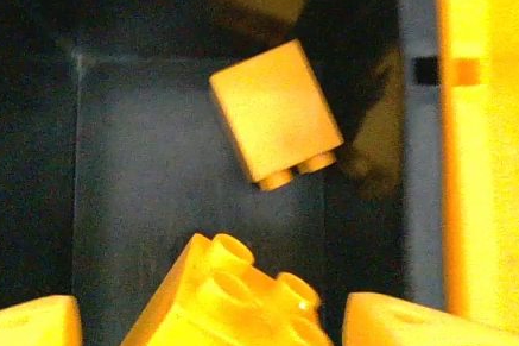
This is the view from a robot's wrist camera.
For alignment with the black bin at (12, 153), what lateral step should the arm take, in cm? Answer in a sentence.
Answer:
I need to move sideways to line up with the black bin at (12, 153), and the move is 5.5 cm left.
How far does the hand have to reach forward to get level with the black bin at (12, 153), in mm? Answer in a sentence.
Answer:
Projected onto the approach axis, the distance from the fingertips to the black bin at (12, 153) comes to 48 mm.
